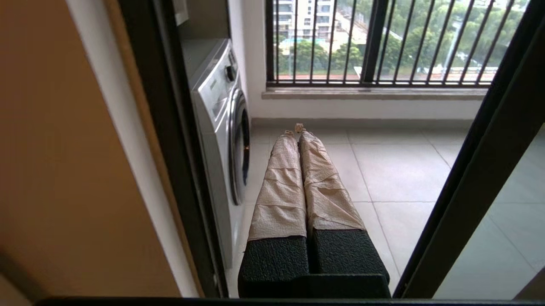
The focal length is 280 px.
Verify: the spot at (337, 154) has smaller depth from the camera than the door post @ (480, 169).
No
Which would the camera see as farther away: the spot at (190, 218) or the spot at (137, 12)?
That's the spot at (190, 218).
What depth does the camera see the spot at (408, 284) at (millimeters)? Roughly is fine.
It's roughly 722 mm from the lens.
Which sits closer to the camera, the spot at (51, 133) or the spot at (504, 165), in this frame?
That's the spot at (51, 133).
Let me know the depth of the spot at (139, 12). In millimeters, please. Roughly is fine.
The depth is 311 mm.
